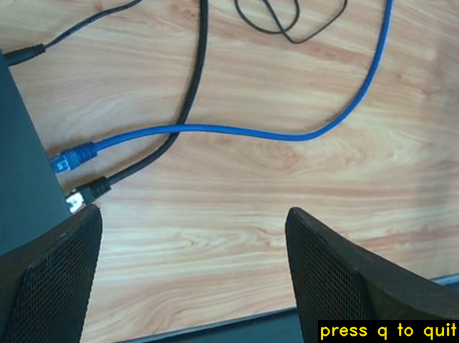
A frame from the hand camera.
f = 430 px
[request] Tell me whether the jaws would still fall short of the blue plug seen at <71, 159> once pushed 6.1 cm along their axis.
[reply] yes
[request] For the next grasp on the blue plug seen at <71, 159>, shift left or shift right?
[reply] left
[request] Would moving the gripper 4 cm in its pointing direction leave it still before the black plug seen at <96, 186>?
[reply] yes
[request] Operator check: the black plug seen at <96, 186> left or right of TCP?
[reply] left
